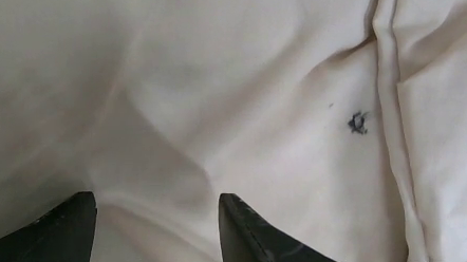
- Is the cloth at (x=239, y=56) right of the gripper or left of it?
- right
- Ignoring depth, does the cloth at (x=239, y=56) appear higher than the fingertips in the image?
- yes
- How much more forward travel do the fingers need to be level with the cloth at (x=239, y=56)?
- 0.04 metres
